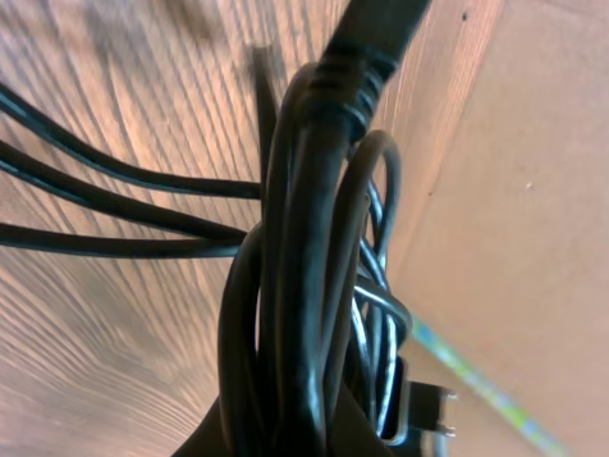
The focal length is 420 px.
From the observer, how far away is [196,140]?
0.729 ft

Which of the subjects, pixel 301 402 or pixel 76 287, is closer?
pixel 301 402

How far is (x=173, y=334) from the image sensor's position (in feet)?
1.098

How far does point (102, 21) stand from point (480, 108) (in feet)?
1.471

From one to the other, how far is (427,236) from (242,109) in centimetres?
54.7

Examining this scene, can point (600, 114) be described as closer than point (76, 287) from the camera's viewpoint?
No

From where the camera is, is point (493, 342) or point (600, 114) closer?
point (600, 114)

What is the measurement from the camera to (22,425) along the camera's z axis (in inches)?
10.39

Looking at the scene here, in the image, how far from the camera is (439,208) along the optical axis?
651mm

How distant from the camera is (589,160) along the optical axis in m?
0.438

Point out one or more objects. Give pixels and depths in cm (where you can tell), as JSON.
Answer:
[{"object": "cables", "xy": [305, 254]}, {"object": "cardboard wall", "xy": [575, 190], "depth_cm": 46.8}]

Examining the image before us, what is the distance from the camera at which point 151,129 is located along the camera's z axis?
0.197 m

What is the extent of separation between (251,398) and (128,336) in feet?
0.847

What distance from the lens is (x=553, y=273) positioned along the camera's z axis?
56.0cm

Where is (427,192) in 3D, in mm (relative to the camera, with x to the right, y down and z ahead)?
(181, -53, 616)

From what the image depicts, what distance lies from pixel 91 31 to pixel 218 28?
0.058 meters

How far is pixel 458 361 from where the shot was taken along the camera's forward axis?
0.898 metres

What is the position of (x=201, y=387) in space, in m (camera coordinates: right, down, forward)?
(-0.112, 0.173, 0.449)
